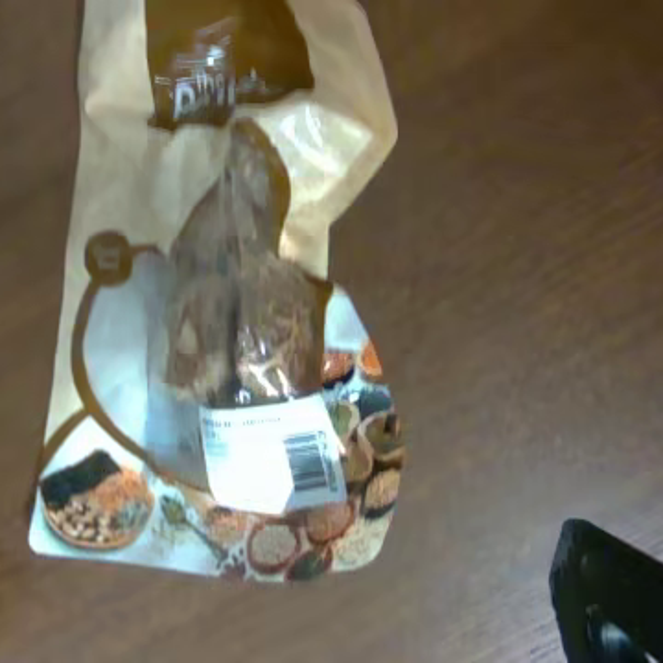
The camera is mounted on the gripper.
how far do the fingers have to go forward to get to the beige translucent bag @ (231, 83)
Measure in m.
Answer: 0.150 meters more.
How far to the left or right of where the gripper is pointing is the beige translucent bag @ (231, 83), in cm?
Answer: About 1.1 centimeters to the left.
